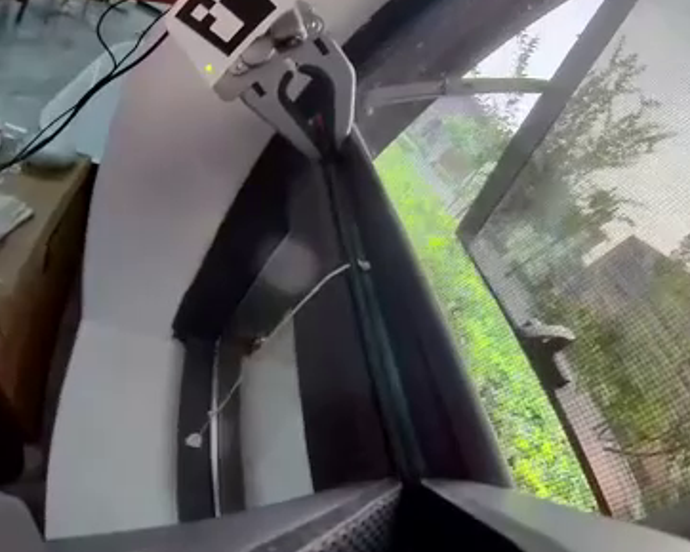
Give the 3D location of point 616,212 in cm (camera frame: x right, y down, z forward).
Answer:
(37.6, -11.3, 30.9)

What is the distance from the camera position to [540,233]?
435 mm

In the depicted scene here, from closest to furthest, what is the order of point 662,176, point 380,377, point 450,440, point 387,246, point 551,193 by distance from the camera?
point 450,440 → point 380,377 → point 387,246 → point 662,176 → point 551,193

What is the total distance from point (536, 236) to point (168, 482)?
2.916 feet

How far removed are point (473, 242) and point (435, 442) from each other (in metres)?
0.547

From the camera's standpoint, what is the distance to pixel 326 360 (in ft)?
0.511

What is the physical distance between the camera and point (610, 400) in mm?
262

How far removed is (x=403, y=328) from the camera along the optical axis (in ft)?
0.419

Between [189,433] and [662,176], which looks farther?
[189,433]

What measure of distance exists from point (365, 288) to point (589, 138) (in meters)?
0.487

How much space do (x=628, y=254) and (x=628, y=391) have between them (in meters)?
0.192

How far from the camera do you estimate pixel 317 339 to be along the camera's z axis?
6.70 inches

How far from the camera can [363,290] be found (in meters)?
0.151

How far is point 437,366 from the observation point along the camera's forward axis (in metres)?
0.110

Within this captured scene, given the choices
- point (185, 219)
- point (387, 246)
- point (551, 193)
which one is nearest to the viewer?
point (387, 246)

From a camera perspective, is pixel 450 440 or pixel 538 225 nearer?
pixel 450 440

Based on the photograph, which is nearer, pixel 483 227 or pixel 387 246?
pixel 387 246

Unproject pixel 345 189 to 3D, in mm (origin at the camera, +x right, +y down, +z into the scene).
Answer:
(0, -65, 222)

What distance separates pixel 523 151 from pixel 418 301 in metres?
0.518

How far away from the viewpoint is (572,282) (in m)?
0.362

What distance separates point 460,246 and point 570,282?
10.28 inches

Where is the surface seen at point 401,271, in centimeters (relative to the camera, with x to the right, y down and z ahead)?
(2.8, -0.3, 14.4)

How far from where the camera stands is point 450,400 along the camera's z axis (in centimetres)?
10.1
